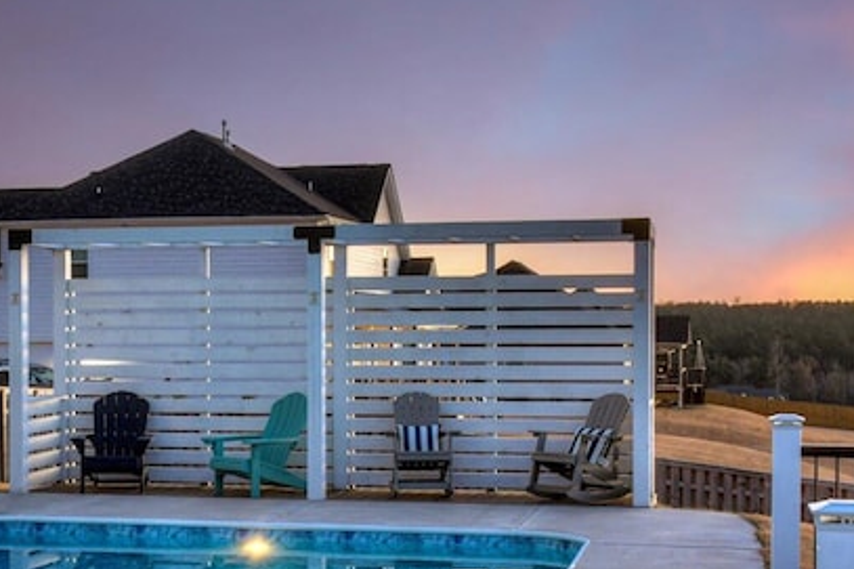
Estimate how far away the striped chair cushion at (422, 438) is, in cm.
1368.8
